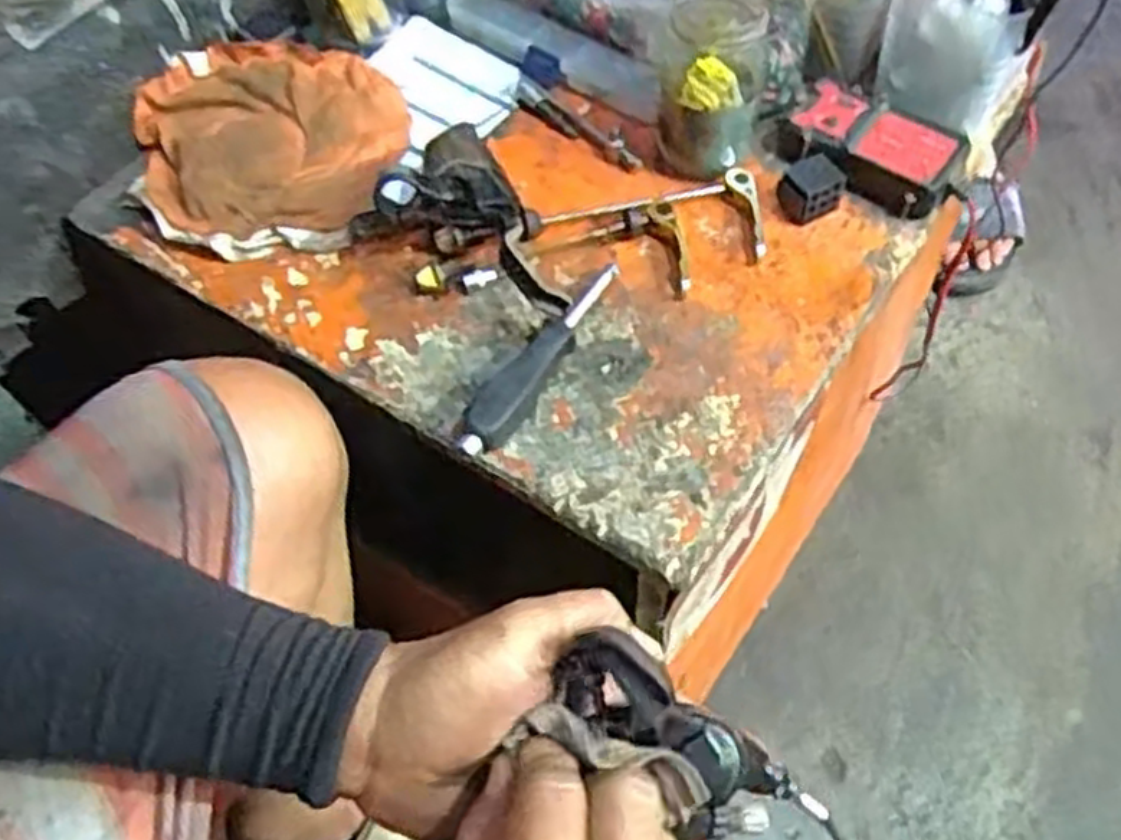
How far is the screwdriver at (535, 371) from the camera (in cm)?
56.4
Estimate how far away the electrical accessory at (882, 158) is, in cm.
64.3
